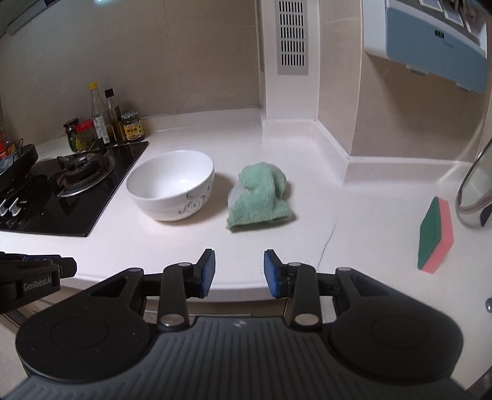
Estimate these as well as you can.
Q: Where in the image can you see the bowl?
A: column 171, row 184
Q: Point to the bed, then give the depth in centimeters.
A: This image doesn't seem to have a bed in it.
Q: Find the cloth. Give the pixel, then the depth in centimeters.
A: column 261, row 197, 36.7 cm
